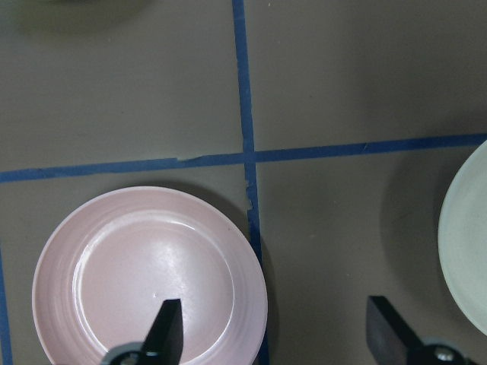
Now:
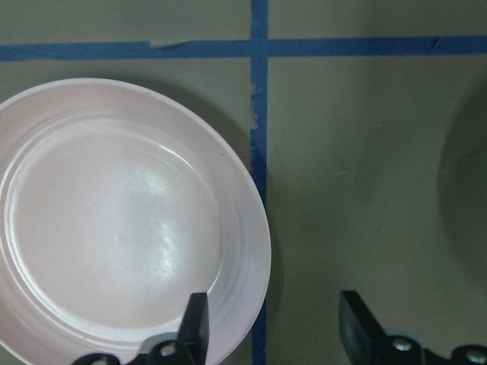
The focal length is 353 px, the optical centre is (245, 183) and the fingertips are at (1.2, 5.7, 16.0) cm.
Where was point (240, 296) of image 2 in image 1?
[248, 332]
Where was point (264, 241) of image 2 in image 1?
[262, 288]
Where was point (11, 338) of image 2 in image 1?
out of view
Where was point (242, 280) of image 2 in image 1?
[248, 319]
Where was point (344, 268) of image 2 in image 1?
[322, 305]
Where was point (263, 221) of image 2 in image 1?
[260, 274]
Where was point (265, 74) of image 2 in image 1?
[255, 174]
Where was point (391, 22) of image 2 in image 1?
[333, 136]
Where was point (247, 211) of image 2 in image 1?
[248, 267]
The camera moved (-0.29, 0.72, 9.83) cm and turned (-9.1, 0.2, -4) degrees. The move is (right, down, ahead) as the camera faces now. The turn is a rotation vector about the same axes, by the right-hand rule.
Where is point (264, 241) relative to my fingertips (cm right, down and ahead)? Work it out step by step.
In image 1: (262, 288)
Lens distortion: small, but the point shifts too little to triangulate reliably
Depth by eye: about 21.3 cm
Right of the camera = (x - centre x) * depth / focal length = (264 - 245) * 21.3 / 353 = 1.1 cm
Down from the camera = (y - centre y) * depth / focal length = (241 - 183) * 21.3 / 353 = 3.5 cm
Offset = (right, down, depth) - fingertips = (1.1, 3.5, 21.3) - (1.2, 5.7, 16.0) = (-0.1, -2.2, 5.3) cm
Between the fingers? no
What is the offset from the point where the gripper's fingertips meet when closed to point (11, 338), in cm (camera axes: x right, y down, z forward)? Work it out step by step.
In image 1: out of view, so can't triangulate
Depth by eye: about 24.0 cm
Right of the camera: about -16.1 cm
Down from the camera: about 10.6 cm
Offset = (right, down, depth) - fingertips = (-16.1, 10.6, 24.0) - (1.2, 5.7, 16.0) = (-17.3, 4.9, 8.0) cm
Between the fingers? no
